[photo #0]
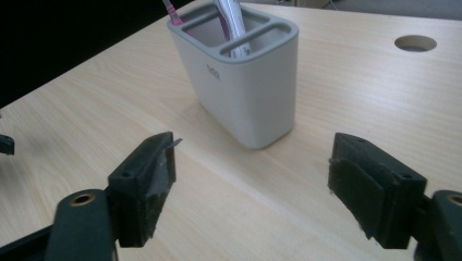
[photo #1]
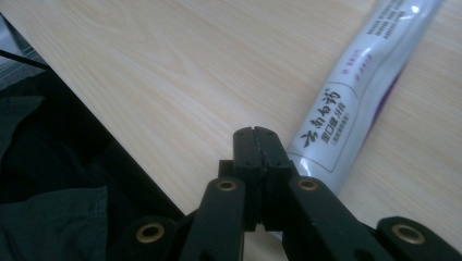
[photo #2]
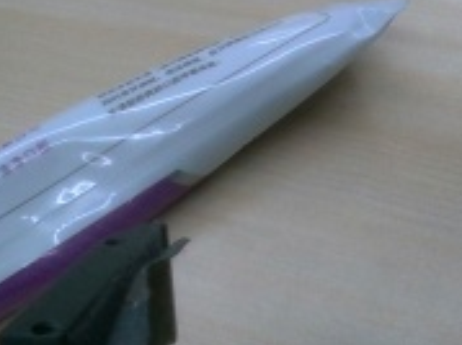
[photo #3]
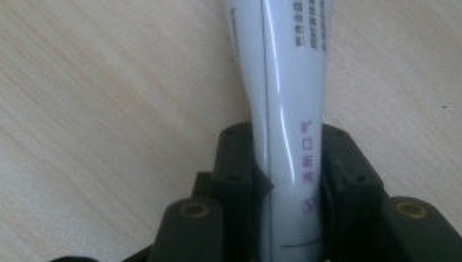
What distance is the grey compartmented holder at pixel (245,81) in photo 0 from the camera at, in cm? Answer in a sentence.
The grey compartmented holder at pixel (245,81) in photo 0 appears at a camera distance of 18.8 cm.
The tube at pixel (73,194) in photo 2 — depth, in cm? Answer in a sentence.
Seen from the camera, the tube at pixel (73,194) in photo 2 lies at a depth of 14.6 cm.
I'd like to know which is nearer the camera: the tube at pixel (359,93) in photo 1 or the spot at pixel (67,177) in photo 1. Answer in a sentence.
Between the spot at pixel (67,177) in photo 1 and the tube at pixel (359,93) in photo 1, the nearer to the camera turns out to be the tube at pixel (359,93) in photo 1.
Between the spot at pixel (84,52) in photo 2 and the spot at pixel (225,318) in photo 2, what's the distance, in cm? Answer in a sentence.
The distance from the spot at pixel (84,52) in photo 2 to the spot at pixel (225,318) in photo 2 is 11.5 cm.
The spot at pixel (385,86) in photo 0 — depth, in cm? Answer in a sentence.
Seen from the camera, the spot at pixel (385,86) in photo 0 lies at a depth of 29.0 cm.
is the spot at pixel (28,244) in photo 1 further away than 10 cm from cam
yes
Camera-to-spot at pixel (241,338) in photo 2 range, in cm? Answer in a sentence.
The z-distance from the camera to the spot at pixel (241,338) in photo 2 is 13.5 cm.
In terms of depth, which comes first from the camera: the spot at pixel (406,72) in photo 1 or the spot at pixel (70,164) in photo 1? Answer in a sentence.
The spot at pixel (406,72) in photo 1 and the spot at pixel (70,164) in photo 1 differ in depth, and the closer of them is the spot at pixel (406,72) in photo 1.
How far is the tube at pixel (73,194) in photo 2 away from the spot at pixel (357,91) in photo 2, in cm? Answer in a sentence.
From the tube at pixel (73,194) in photo 2 to the spot at pixel (357,91) in photo 2 it is 8.5 cm.
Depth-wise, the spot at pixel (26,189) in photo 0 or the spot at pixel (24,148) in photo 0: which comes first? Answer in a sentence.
Between the spot at pixel (26,189) in photo 0 and the spot at pixel (24,148) in photo 0, the one that comes first in depth is the spot at pixel (26,189) in photo 0.
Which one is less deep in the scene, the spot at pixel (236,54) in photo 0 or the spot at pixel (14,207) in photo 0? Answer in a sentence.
Of the spot at pixel (236,54) in photo 0 and the spot at pixel (14,207) in photo 0, the one in front from the camera's view is the spot at pixel (236,54) in photo 0.
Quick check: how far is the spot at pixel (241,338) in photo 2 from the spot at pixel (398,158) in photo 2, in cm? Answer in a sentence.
Between the spot at pixel (241,338) in photo 2 and the spot at pixel (398,158) in photo 2, the distance is 6.5 cm.
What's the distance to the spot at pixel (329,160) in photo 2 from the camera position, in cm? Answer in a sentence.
Measured from the camera, the spot at pixel (329,160) in photo 2 is 15.6 cm away.
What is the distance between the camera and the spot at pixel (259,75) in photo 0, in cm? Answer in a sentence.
The spot at pixel (259,75) in photo 0 has a depth from the camera of 18.7 cm.
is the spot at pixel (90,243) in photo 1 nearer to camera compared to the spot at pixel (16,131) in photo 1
yes
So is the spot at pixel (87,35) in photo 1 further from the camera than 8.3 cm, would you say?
yes
